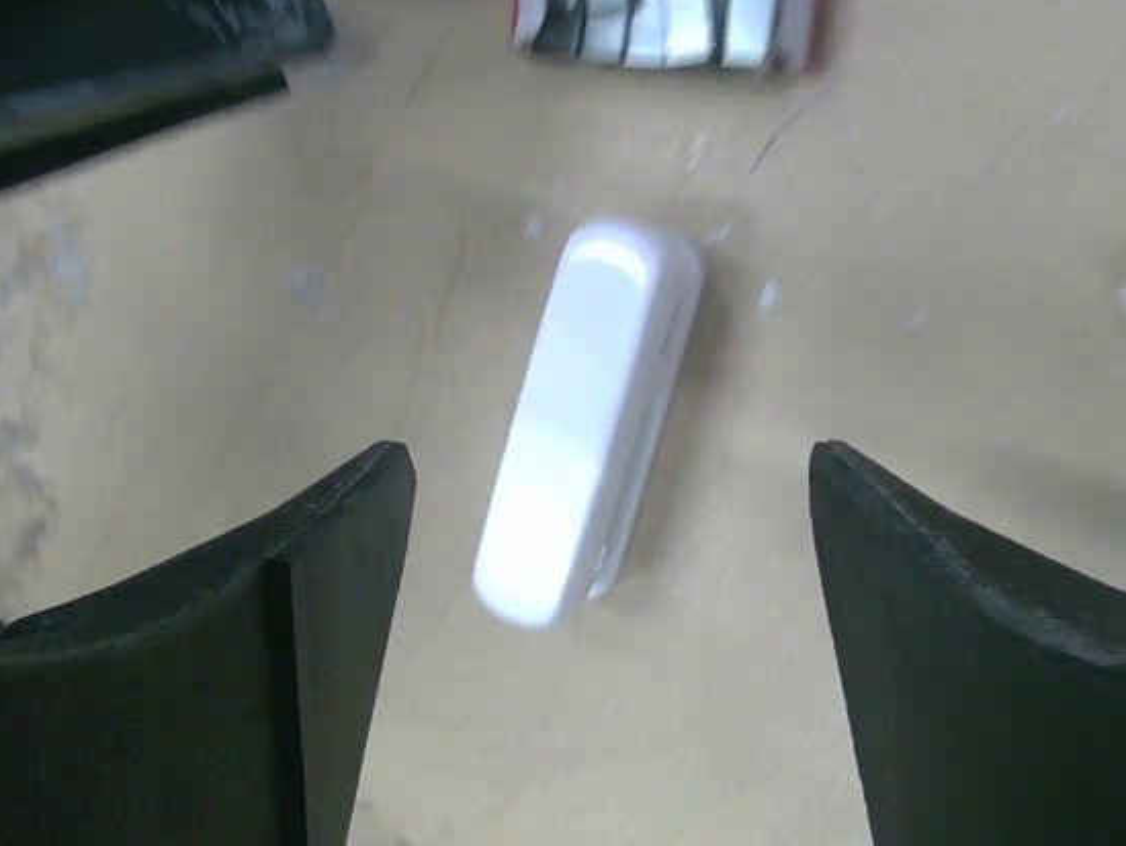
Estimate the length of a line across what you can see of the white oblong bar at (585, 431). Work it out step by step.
Physical size ≈ 10.3 cm
Edge pixels: (529, 627), (645, 226)
Size in pixels = √((645 − 529)² + (627 − 226)²) = 417 px
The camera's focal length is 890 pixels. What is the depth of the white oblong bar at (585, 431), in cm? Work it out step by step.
Distance from the camera = focal length × physical size ÷ size in pixels = 890 × 10.3 ÷ 417 = 22.0 cm
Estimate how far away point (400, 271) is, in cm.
27.6
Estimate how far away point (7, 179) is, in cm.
20.8
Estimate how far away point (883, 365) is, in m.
0.227
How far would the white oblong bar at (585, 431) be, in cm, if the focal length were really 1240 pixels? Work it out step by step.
Distance from the camera = focal length × physical size ÷ size in pixels = 1240 × 10.3 ÷ 417 = 30.6 cm
